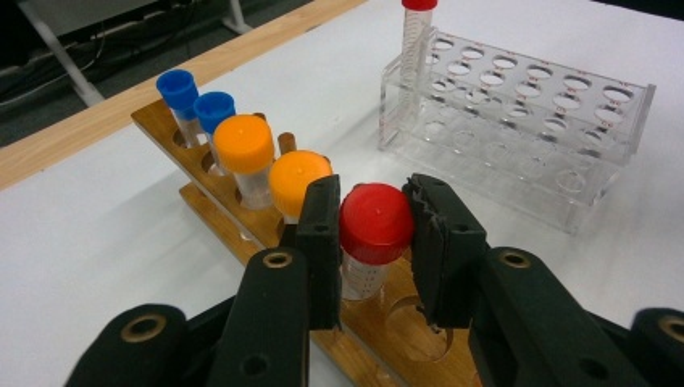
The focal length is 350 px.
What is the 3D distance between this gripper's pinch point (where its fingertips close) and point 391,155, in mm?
185

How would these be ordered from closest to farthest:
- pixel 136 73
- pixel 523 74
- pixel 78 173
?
pixel 523 74
pixel 78 173
pixel 136 73

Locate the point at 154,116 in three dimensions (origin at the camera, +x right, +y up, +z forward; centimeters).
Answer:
(-10.8, 4.4, 20.0)

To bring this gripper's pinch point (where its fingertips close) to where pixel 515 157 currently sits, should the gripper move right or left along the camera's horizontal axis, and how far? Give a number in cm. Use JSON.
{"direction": "right", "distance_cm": 10.3}

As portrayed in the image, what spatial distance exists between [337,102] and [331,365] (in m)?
0.236

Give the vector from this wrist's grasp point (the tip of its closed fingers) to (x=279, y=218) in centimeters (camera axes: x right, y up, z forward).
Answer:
(-3.6, -0.3, 3.7)

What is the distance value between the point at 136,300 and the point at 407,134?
0.219 m

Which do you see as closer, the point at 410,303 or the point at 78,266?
the point at 410,303

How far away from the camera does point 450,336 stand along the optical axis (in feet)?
0.387

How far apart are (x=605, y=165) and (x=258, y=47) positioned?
40.6cm

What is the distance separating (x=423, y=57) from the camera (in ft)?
0.762

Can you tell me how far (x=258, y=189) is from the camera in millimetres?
142

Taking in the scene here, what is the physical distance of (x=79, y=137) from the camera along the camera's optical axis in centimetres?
35.7

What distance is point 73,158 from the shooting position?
0.309m

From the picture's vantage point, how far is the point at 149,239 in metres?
0.250

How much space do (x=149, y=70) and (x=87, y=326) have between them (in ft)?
5.504

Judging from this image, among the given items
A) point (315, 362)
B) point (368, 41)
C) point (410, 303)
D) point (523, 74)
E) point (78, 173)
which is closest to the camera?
point (410, 303)

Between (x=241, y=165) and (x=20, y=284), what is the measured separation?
0.221 metres

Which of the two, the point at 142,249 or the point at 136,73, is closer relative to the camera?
the point at 142,249

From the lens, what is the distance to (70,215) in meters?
0.268

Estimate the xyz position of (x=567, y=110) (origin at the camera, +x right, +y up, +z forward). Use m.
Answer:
(0.137, 0.051, 0.213)

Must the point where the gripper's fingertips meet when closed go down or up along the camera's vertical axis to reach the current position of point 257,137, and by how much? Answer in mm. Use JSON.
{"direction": "up", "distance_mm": 27}

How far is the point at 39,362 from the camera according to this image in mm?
201

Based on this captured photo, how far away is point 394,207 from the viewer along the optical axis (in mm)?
84

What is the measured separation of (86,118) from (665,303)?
1.704 feet

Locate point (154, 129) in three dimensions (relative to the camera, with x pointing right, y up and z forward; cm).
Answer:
(-10.4, 3.6, 19.3)

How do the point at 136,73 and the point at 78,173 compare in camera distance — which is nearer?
the point at 78,173
